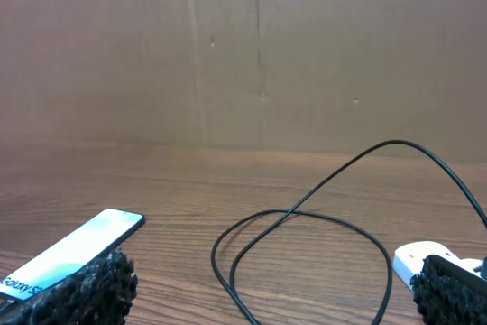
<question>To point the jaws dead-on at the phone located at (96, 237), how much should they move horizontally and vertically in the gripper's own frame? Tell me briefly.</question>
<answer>Shift 0.243 m left and 0.180 m down.</answer>
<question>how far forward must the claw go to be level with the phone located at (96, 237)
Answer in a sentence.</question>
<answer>The along-axis distance from the fingertips to the phone located at (96, 237) works out to 0.233 m.</answer>
